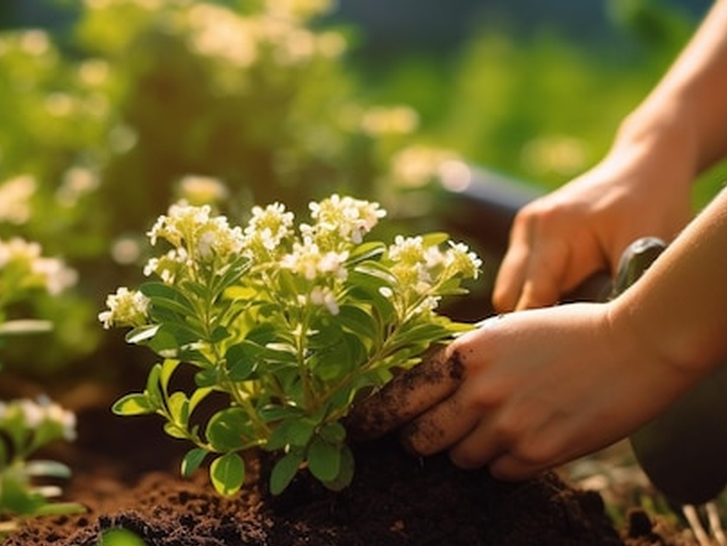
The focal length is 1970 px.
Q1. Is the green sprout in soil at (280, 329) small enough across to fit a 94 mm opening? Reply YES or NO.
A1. NO

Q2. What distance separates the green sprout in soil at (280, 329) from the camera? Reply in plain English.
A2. The green sprout in soil at (280, 329) is at a depth of 914 mm.

